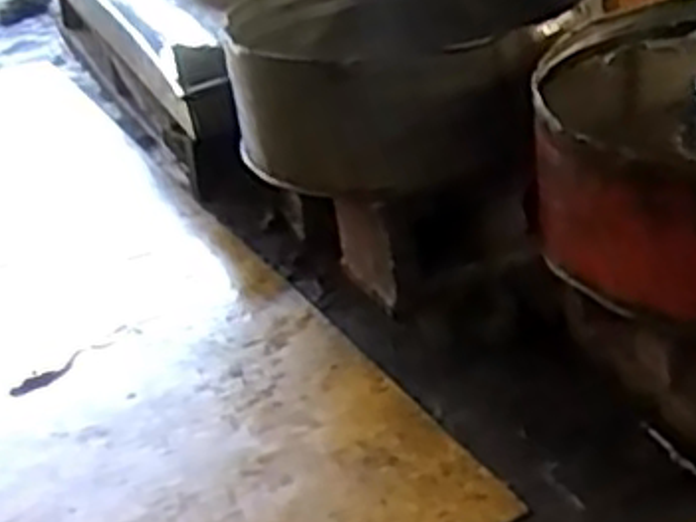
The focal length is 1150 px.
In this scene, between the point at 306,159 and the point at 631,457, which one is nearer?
the point at 631,457

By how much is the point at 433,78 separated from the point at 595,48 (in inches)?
7.79

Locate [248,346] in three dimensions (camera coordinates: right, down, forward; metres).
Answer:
(-0.125, 0.108, 1.494)

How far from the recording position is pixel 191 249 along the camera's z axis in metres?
1.723

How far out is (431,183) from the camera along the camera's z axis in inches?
55.88

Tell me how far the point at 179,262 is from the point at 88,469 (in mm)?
444

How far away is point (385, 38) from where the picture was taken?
1.674m

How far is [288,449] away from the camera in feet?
4.316

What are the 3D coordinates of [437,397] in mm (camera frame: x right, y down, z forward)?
(109, 164, 1387)

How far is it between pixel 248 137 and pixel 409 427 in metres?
0.447

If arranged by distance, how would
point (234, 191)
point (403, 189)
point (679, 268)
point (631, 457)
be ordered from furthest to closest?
1. point (234, 191)
2. point (403, 189)
3. point (631, 457)
4. point (679, 268)

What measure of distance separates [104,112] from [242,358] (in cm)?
74.0

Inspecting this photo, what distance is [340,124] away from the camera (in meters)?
1.382

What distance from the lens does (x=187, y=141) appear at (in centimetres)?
178.9

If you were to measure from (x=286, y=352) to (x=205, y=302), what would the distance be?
190mm

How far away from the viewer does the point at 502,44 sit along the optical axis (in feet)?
4.346

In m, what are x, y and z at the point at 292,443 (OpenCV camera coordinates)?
(-0.061, 0.206, 1.323)

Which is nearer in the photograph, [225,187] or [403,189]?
[403,189]

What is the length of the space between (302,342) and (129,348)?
234mm

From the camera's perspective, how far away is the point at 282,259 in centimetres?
164.8

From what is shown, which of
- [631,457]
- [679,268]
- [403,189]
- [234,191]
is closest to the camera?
[679,268]

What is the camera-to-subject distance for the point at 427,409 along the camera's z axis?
1359 millimetres

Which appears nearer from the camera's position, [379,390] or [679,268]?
[679,268]
